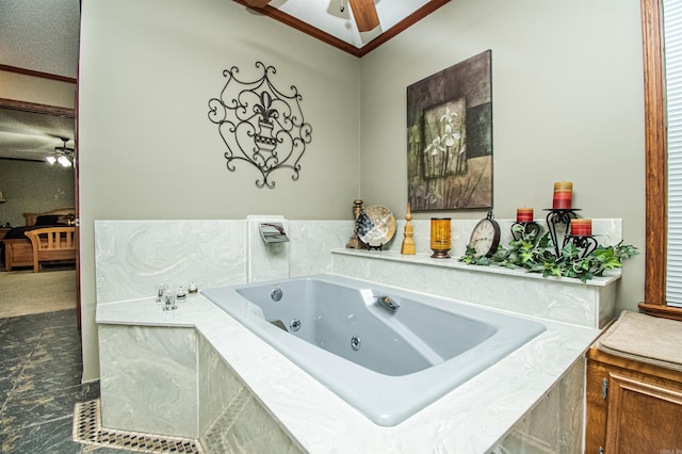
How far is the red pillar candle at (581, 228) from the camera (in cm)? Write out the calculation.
Edges: (570, 227), (592, 227)
True size: about 9.5 cm
Size in pixels = 592 - 570 = 22 px
Focal length: about 290 px
Depth = focal length * true size / size in pixels = 290 * 9.5 / 22 = 125.2 cm
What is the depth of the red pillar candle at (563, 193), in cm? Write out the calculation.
Edges: (562, 181), (562, 209)
True size: about 13.5 cm
Size in pixels = 209 - 181 = 28 px
Depth = focal length * true size / size in pixels = 290 * 13.5 / 28 = 139.8 cm
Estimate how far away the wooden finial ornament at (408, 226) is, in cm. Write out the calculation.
Edges: (408, 204), (408, 255)
True size: about 36.4 cm
Size in pixels = 255 - 204 = 51 px
Depth = focal length * true size / size in pixels = 290 * 36.4 / 51 = 207.0 cm
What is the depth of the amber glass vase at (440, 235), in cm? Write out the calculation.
Edges: (440, 218), (440, 258)
True size: about 25.4 cm
Size in pixels = 258 - 218 = 40 px
Depth = focal length * true size / size in pixels = 290 * 25.4 / 40 = 184.2 cm
